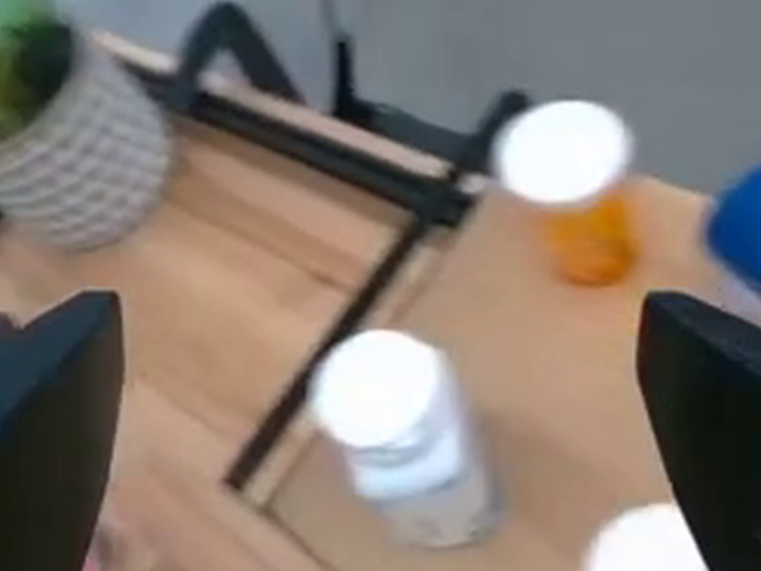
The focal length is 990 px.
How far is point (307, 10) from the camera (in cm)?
216.7
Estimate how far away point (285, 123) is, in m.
0.71
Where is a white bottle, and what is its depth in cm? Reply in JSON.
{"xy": [389, 410], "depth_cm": 30.3}
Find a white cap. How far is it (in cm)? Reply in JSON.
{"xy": [566, 148], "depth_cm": 35.8}
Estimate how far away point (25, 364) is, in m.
0.08
